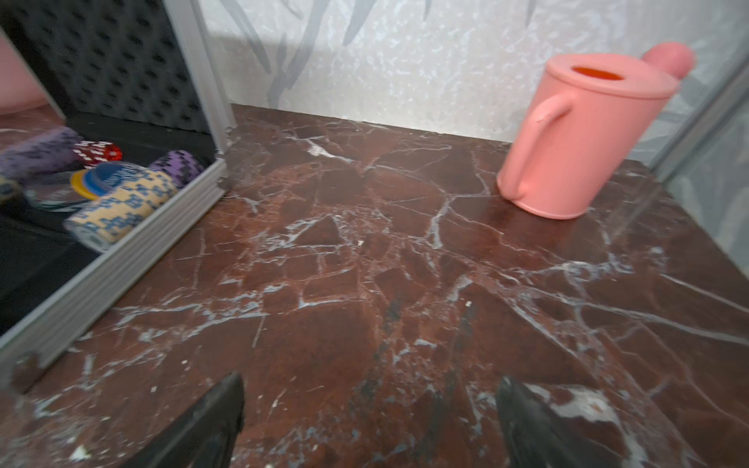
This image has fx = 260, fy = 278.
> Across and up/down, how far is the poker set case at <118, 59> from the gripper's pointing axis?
Left by 23.8 cm, up by 11.6 cm.
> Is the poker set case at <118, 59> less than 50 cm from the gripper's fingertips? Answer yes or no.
Yes.
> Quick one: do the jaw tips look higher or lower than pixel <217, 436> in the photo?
Higher.
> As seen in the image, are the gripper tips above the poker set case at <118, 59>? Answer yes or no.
No.
